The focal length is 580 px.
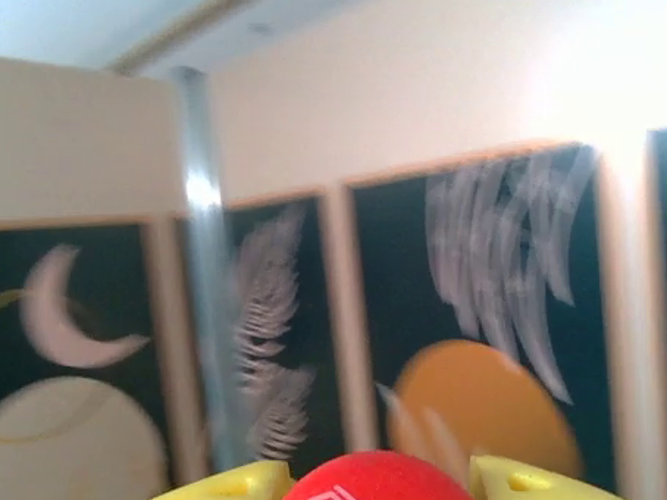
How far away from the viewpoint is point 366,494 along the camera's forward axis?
78mm

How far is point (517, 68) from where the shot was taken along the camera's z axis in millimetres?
551

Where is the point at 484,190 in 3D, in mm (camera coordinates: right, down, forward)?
(154, -60, 587)

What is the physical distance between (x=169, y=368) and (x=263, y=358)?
0.14 metres

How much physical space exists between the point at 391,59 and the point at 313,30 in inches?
5.31

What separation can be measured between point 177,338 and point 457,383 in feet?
1.45

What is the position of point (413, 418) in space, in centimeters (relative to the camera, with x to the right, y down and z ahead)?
(9.5, 20.0, 67.6)

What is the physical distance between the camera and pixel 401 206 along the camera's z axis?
0.66m

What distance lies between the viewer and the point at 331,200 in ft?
2.43

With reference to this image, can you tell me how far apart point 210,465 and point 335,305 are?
1.172 ft

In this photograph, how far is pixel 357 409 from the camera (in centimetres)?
73.9

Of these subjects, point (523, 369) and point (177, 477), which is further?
point (177, 477)

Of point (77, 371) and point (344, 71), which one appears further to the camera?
point (77, 371)

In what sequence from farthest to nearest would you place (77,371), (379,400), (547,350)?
(77,371), (379,400), (547,350)

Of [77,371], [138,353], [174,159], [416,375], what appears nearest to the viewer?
[416,375]

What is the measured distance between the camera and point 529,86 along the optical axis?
0.54m

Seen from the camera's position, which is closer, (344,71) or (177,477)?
(344,71)

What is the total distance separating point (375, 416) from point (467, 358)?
167mm

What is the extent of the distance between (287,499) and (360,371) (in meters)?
0.66

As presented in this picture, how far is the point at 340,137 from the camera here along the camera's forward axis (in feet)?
2.36

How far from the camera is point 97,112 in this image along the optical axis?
0.81 m

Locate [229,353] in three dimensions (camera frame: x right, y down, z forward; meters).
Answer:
(-0.160, 0.162, 0.906)

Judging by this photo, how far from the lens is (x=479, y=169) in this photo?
23.16 inches
